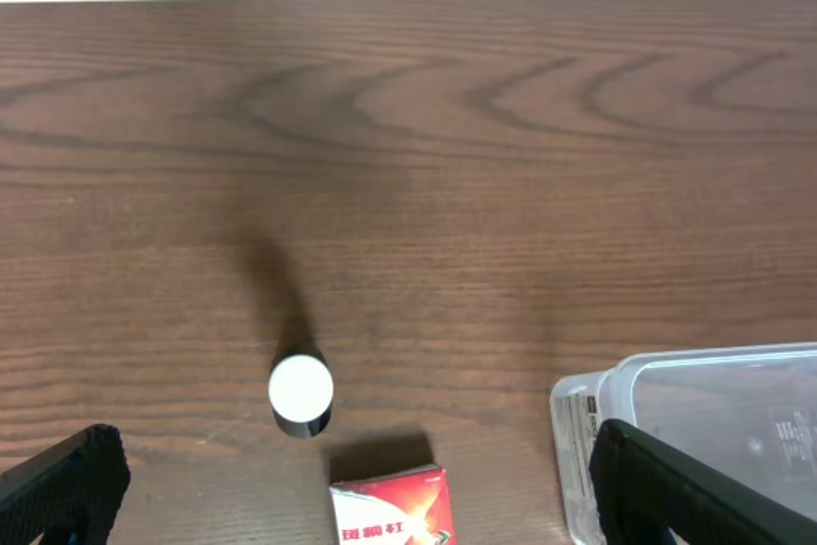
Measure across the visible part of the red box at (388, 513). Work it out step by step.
True size: about 6.7 cm
Endpoints: (337, 522), (450, 503)
Size in pixels = sqrt((450 - 337)^2 + (522 - 503)^2) = 115 px
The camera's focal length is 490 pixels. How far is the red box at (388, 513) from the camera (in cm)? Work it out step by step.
Depth = focal length * true size / size in pixels = 490 * 6.7 / 115 = 28.5 cm
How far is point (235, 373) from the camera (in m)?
0.329
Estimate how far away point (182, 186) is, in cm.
36.0
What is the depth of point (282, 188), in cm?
36.6
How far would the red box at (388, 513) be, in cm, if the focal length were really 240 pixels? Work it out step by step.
Depth = focal length * true size / size in pixels = 240 * 6.7 / 115 = 14.0 cm
